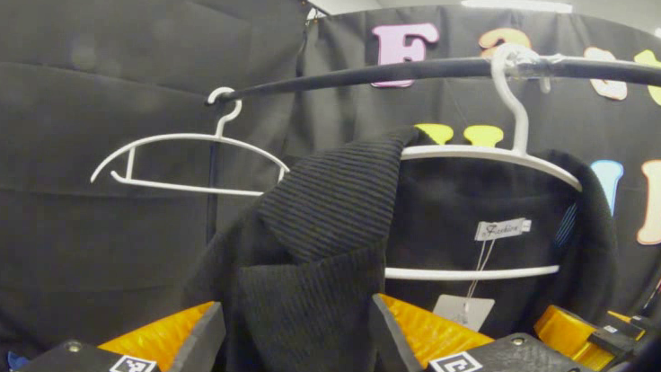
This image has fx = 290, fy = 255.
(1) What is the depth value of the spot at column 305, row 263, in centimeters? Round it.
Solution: Estimated at 13 centimeters.
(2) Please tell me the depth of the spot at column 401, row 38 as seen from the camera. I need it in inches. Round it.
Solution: Looks like 40 inches.
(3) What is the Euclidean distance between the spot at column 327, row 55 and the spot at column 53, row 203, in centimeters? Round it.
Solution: Roughly 125 centimeters.
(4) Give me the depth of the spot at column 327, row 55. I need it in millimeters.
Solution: Close to 1154 millimeters.
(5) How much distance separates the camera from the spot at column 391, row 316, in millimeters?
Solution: It's roughly 121 millimeters from the lens.
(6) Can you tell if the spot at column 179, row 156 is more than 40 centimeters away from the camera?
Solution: Yes.
